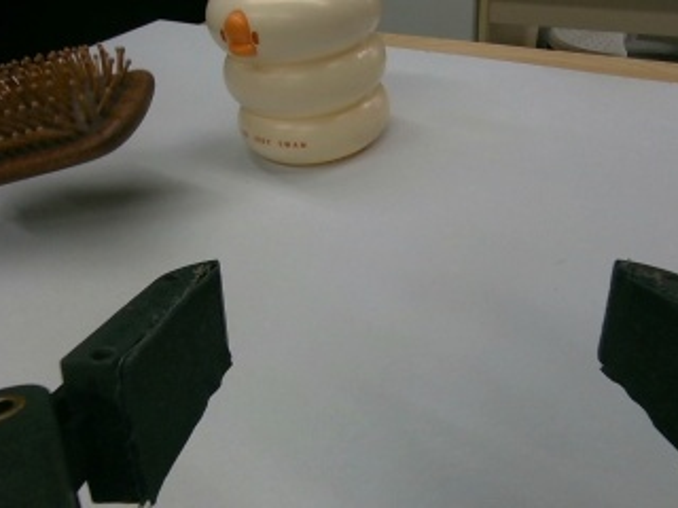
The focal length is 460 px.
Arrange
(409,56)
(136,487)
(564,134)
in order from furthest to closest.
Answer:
1. (409,56)
2. (564,134)
3. (136,487)

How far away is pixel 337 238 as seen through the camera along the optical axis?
24.0cm

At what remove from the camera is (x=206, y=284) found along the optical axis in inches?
3.51

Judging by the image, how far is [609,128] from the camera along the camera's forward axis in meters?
0.284

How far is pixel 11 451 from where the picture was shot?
5.7cm

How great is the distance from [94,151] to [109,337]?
0.194 meters

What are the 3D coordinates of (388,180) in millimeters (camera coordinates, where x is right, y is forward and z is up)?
(30, 274, 44)

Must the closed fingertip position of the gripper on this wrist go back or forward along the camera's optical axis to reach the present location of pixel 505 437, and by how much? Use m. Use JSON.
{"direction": "forward", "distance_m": 0.039}

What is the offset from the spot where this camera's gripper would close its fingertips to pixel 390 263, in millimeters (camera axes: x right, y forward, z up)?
(8, 109, 2)

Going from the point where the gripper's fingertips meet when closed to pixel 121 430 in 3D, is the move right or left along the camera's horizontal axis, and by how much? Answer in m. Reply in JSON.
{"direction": "left", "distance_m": 0.047}

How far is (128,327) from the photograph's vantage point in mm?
74

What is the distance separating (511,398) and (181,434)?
120 millimetres

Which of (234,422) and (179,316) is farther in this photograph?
(234,422)

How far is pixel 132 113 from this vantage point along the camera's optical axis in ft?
0.794

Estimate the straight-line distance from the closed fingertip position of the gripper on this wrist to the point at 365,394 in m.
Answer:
0.075

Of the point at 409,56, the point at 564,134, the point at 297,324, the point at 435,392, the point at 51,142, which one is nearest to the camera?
the point at 435,392

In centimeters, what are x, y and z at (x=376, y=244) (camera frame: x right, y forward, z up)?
(1.9, 23.2, 0.5)

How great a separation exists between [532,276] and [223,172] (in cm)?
20.5

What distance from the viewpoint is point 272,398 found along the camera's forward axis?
17.6 centimetres

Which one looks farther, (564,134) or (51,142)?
(564,134)

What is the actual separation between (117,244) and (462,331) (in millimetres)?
194

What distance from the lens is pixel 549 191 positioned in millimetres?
243

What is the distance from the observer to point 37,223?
293mm

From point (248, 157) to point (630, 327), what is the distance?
0.896 feet

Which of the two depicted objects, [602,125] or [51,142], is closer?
[51,142]

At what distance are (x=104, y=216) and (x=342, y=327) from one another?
177 mm

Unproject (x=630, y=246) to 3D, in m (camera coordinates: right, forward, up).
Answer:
(0.136, 0.204, 0.003)
